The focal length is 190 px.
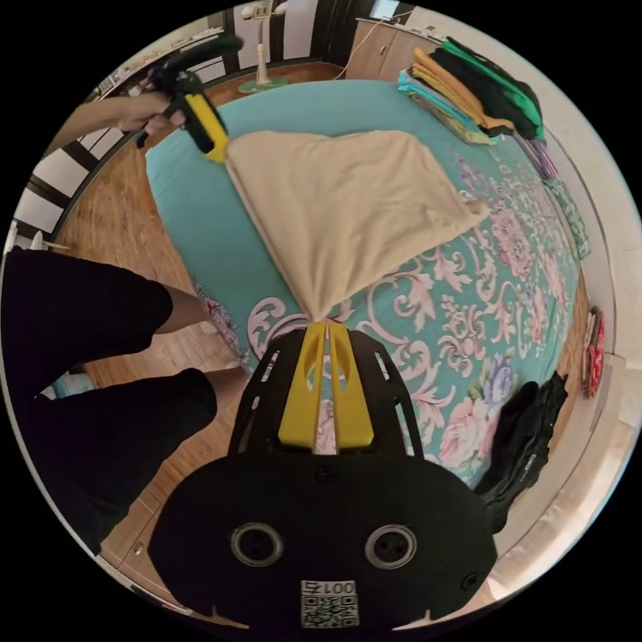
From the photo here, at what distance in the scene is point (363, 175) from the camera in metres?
0.21

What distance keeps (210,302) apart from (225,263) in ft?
0.16

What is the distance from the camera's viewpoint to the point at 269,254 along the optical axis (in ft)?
0.65

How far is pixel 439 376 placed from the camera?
9.46 inches

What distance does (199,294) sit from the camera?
0.20 metres

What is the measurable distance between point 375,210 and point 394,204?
0.119 ft

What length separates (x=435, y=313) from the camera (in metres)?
0.24

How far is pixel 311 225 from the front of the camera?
200 mm

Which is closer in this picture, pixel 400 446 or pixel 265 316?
pixel 400 446

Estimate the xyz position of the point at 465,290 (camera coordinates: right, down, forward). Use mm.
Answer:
(230, -61, 247)

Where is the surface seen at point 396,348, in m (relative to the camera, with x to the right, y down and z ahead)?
(0.093, 0.026, 0.227)

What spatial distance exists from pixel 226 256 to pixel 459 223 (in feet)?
1.20

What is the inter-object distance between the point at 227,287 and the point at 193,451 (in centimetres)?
107.2

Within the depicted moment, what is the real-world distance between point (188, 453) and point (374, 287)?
47.34 inches

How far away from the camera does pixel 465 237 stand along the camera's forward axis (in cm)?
24.7

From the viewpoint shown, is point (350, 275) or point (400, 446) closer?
point (400, 446)

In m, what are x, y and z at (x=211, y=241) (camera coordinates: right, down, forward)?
(-0.135, -0.106, 0.191)

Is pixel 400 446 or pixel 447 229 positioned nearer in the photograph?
pixel 400 446

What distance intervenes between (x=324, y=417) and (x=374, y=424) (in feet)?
0.54

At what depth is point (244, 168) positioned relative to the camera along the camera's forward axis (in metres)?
0.18

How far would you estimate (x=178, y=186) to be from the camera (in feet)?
0.60
